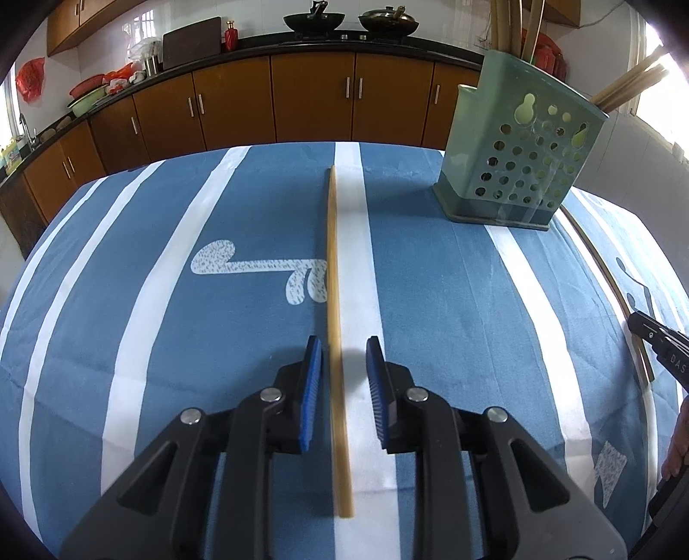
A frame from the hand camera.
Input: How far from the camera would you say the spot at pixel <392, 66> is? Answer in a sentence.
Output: The distance between the lens and the spot at pixel <392, 66> is 90.2 cm.
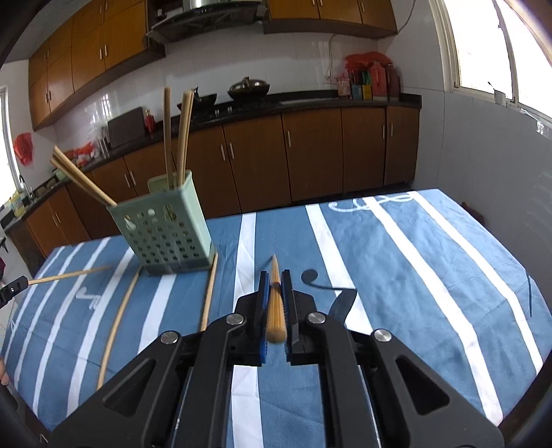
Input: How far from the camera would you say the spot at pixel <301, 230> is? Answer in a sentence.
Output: The distance between the lens and the spot at pixel <301, 230> is 37.9 cm.
